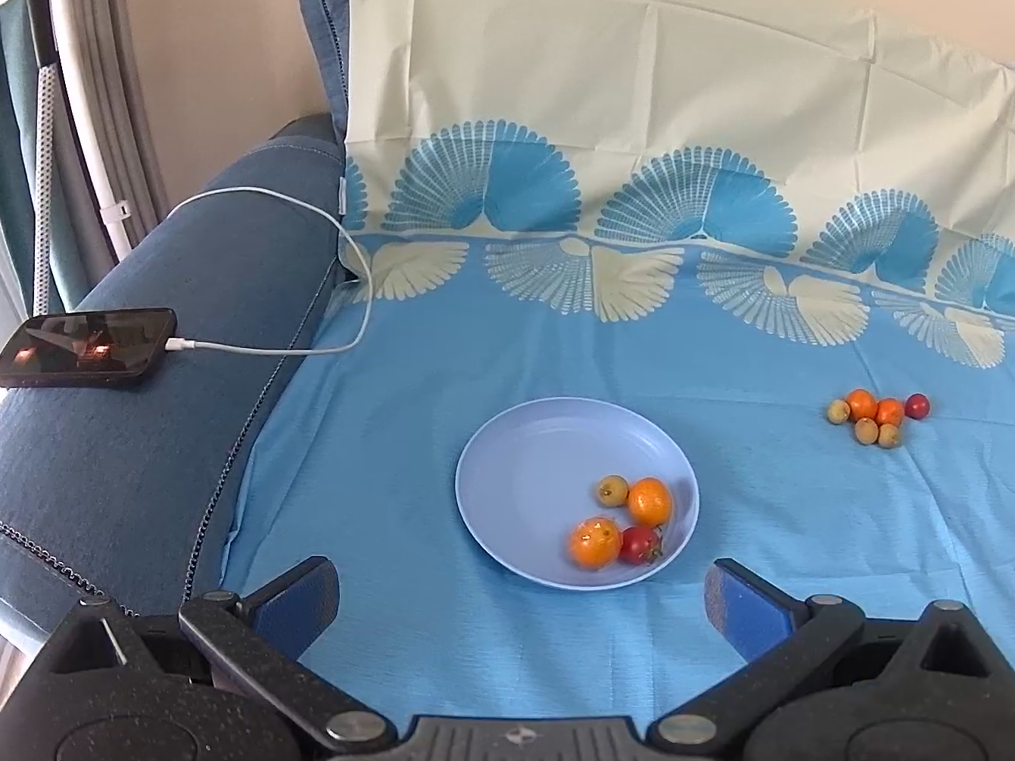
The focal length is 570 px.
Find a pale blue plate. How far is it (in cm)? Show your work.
Position in the image: (530, 469)
Opposite edges: (456, 490), (699, 498)
Size in pixels = √((699 − 456)² + (498 − 490)²) = 243 px
Physical size ≈ 19.2 cm
Depth = focal length × physical size ÷ size in pixels = 570 × 19.2 ÷ 243 = 45.0 cm
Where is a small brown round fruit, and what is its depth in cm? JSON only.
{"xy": [610, 489], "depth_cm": 44.1}
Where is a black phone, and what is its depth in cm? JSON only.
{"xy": [88, 346], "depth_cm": 31.3}
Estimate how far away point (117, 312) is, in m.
0.341
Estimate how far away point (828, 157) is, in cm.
62.5
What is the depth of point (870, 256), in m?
0.664
